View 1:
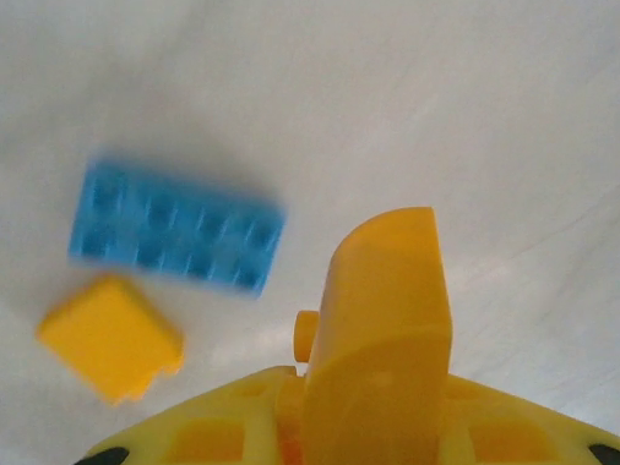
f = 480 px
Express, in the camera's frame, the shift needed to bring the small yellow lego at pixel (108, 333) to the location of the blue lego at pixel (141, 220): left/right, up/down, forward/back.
Right by 1.7 centimeters, up by 3.9 centimeters, back by 1.3 centimeters.

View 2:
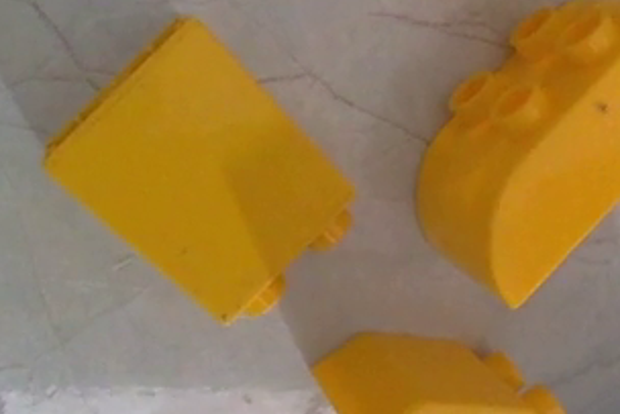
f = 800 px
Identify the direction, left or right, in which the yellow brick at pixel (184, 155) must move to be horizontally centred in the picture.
Right.

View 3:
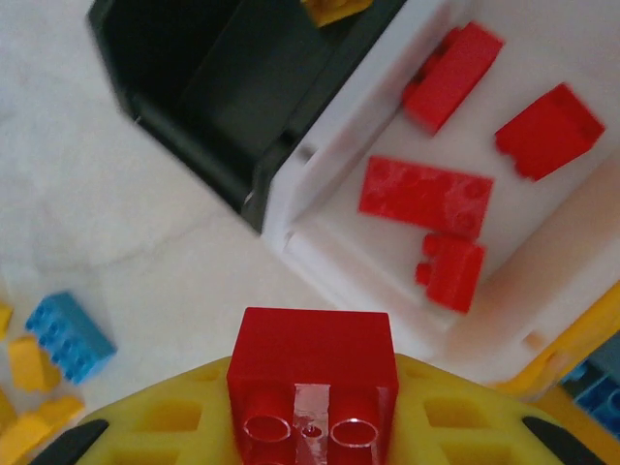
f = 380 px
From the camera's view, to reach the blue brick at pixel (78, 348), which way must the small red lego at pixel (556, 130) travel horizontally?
Left.

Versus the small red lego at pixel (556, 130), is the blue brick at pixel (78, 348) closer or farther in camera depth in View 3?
Farther.

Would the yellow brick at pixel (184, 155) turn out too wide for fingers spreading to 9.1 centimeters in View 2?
No.

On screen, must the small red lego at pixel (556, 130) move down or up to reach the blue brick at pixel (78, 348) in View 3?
Down.

